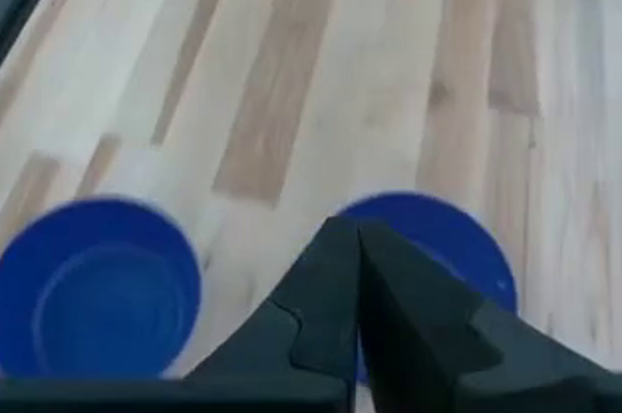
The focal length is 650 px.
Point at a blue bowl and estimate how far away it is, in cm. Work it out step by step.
Position in the image: (442, 231)
Opposite edges: (373, 196), (514, 278)
Size in the image = √((514 − 373)² + (278 − 196)²) = 163 px
Physical size ≈ 9.1 cm
Distance = focal length × physical size ÷ size in the image = 650 × 9.1 ÷ 163 = 36.3 cm
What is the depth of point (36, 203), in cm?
43.1
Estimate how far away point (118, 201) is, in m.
0.380
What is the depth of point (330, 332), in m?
0.067
